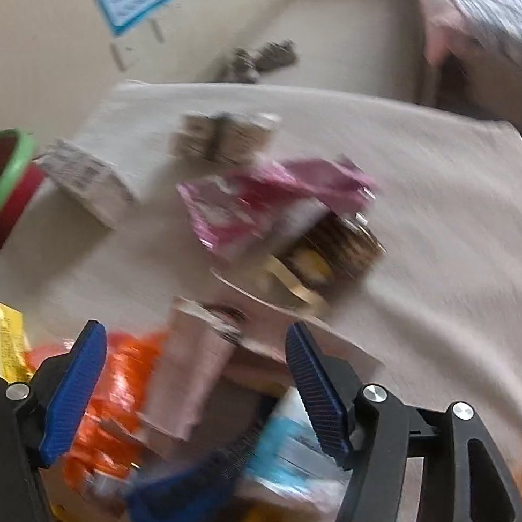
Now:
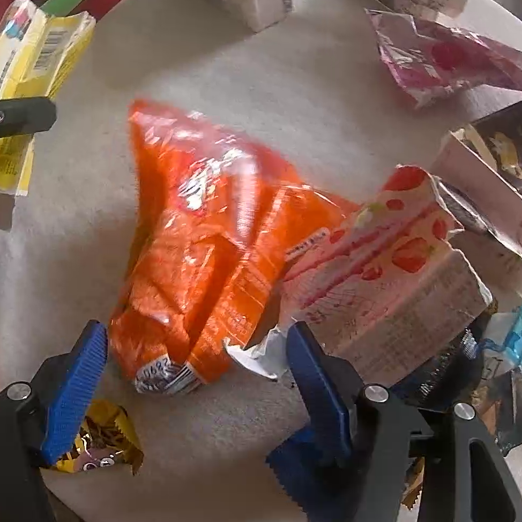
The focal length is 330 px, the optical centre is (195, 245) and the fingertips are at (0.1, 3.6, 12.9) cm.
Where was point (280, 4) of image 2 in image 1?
[123, 203]
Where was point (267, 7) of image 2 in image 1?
[113, 209]
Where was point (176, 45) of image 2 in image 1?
[59, 252]
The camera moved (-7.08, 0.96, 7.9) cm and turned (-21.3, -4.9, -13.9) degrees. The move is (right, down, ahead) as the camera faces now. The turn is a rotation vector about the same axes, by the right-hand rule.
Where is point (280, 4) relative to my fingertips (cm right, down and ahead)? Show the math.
Same point in image 1: (123, 203)
Lens distortion: too large to triangulate
Estimated depth ≈ 16.6 cm
Right of the camera ≈ 5.5 cm
Down from the camera ≈ -15.6 cm
From the fingertips = (right, down, depth) - fingertips = (5.5, -15.6, 16.6) - (0.1, 3.6, 12.9) = (5.4, -19.2, 3.7) cm
Would the fingertips close on that exact spot? no
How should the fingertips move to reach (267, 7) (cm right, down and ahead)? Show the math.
Same point in image 1: (113, 209)
Lens distortion: too large to triangulate
Estimated depth ≈ 16.3 cm
Right of the camera ≈ 4.5 cm
Down from the camera ≈ -15.0 cm
From the fingertips = (right, down, depth) - fingertips = (4.5, -15.0, 16.3) - (0.1, 3.6, 12.9) = (4.4, -18.6, 3.4) cm
Would the fingertips close on that exact spot? no
